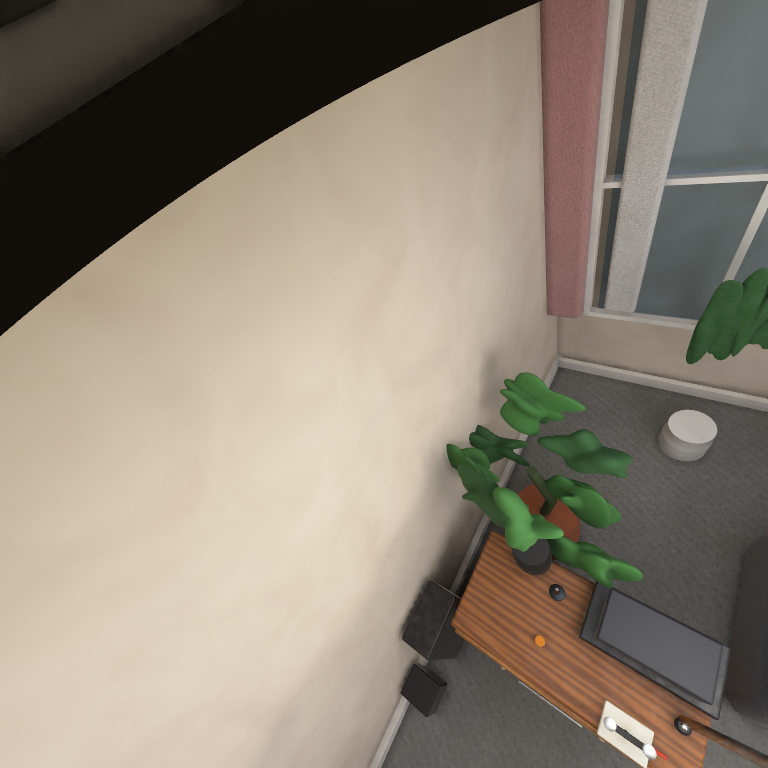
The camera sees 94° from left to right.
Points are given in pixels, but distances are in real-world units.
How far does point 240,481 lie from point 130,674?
455 millimetres

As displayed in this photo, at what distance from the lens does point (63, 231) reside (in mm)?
21

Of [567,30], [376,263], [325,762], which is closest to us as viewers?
[376,263]

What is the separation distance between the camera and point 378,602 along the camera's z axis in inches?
66.66

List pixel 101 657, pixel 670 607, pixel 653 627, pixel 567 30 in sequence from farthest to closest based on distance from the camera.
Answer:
pixel 670 607, pixel 567 30, pixel 653 627, pixel 101 657

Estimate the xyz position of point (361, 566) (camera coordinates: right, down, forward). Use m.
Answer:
(-0.093, 0.752, 1.473)

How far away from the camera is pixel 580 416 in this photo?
3026 millimetres

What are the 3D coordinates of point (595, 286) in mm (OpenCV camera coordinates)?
(1539, -709, 2601)

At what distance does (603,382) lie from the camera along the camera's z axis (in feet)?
10.242

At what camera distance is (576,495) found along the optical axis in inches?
69.72

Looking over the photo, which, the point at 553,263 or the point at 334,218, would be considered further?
the point at 553,263

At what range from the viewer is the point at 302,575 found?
3.859 feet

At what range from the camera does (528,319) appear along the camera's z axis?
2404mm

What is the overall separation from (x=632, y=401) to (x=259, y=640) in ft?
10.224

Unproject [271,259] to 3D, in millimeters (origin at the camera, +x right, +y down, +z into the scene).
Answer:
(-249, -276, 792)

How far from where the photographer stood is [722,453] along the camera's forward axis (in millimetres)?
2519

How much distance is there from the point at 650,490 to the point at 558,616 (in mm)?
1474

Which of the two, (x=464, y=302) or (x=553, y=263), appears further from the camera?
(x=553, y=263)

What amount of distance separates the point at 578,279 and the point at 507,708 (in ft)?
8.927

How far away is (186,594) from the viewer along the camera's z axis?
84.3 cm

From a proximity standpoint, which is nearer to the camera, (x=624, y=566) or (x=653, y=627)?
(x=653, y=627)

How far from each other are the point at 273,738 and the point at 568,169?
2807mm

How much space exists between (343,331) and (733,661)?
8.626 feet
